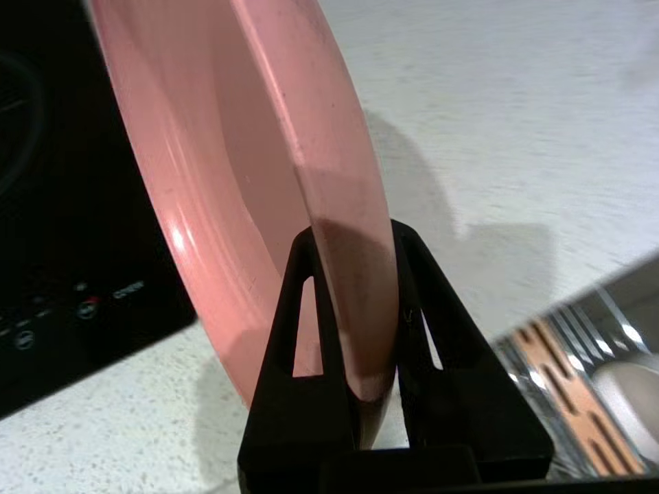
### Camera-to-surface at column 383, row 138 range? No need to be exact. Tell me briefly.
14 inches.

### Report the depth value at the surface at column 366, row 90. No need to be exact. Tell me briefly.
Somewhere near 15 inches.

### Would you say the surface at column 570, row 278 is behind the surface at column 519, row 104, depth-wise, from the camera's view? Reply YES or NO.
NO

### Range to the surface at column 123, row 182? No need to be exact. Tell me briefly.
Close to 14 inches.

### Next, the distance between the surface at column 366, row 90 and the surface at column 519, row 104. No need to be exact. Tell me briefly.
roughly 5 inches

